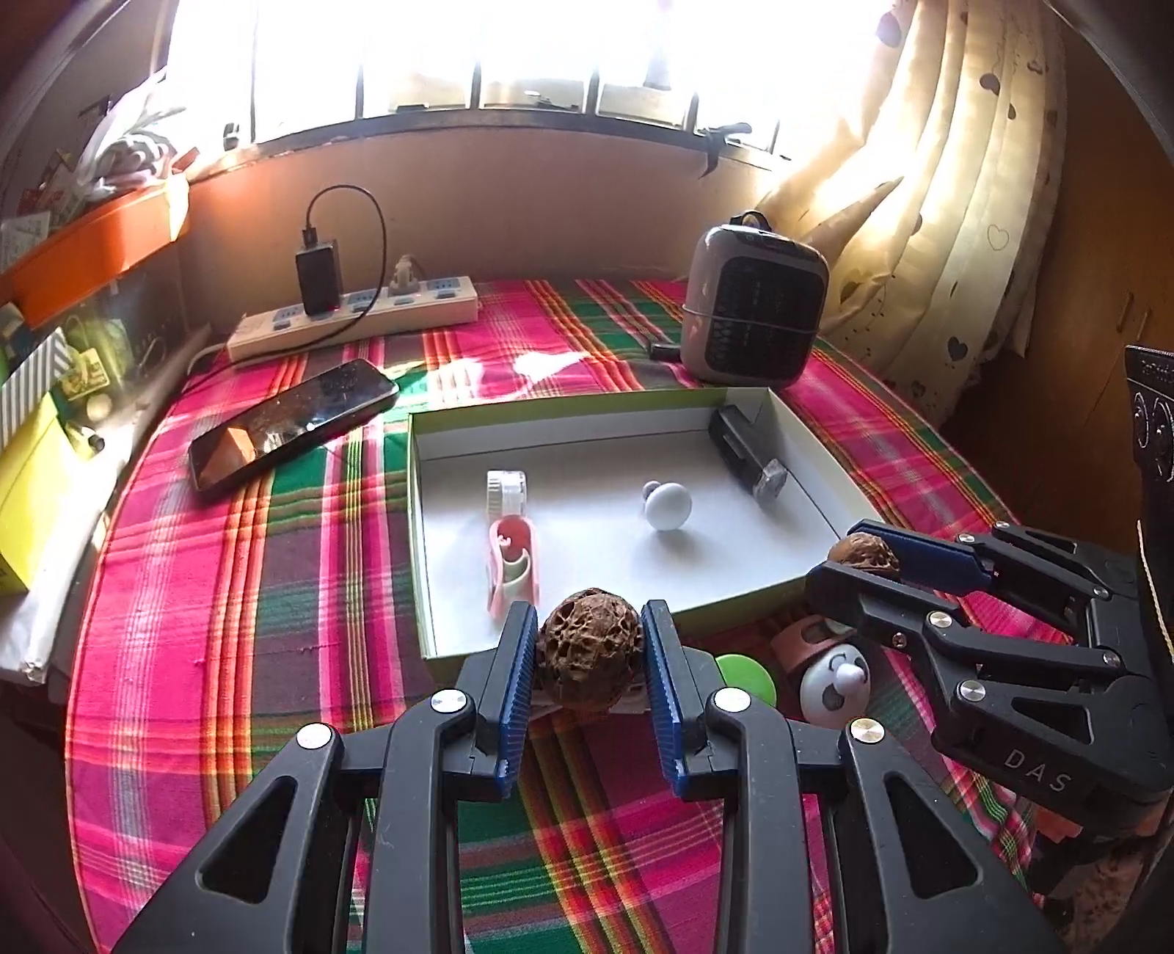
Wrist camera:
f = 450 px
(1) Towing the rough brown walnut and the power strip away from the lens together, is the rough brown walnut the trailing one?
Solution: Yes.
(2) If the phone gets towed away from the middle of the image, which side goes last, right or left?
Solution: Right.
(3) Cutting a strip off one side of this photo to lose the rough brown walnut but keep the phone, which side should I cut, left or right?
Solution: Right.
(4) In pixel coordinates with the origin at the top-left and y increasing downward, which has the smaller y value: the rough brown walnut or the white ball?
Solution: The white ball.
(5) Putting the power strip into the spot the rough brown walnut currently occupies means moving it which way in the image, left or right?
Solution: Right.
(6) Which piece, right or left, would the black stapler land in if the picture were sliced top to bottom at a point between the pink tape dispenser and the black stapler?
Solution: Right.
